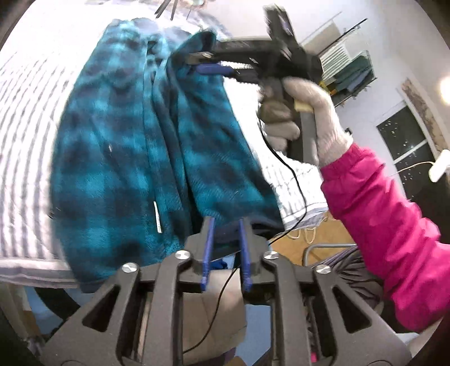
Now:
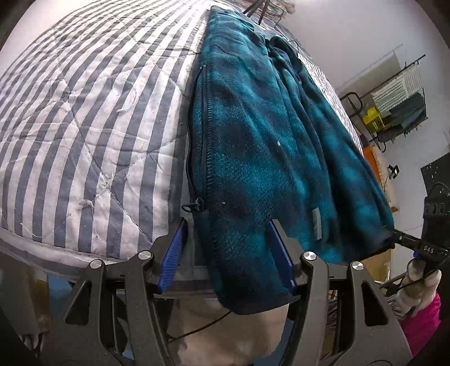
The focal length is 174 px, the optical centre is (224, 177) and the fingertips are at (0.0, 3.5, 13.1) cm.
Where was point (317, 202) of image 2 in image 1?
[156, 194]
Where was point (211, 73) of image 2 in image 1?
[70, 103]
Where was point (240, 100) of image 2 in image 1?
[87, 120]
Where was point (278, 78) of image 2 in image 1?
[145, 77]
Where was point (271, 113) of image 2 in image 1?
[123, 118]
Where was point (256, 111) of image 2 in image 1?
[101, 123]
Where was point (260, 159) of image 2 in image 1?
[94, 167]
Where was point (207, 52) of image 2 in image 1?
[77, 81]
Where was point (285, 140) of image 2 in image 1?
[131, 140]
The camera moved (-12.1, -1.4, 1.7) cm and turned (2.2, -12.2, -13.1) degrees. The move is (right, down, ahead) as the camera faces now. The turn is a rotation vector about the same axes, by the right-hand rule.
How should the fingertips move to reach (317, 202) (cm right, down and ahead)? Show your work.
In image 1: (156, 194)
Lens distortion: too large to triangulate
Depth by eye ≈ 15.7 cm
Right of the camera ≈ 9.5 cm
Down from the camera ≈ 2.5 cm
From the fingertips = (right, down, depth) − fingertips = (9.5, 2.5, 15.7) − (0.0, 3.5, 13.1) = (9.5, -1.0, 2.6) cm
Between the fingers? no
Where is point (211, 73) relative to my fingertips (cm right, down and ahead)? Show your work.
In image 1: (70, 103)
Lens distortion: too large to triangulate
Depth by eye ≈ 15.9 cm
Right of the camera ≈ -1.4 cm
Down from the camera ≈ -11.0 cm
From the fingertips = (right, down, depth) − fingertips = (-1.4, -11.0, 15.9) − (0.0, 3.5, 13.1) = (-1.4, -14.5, 2.8) cm
Between the fingers? no
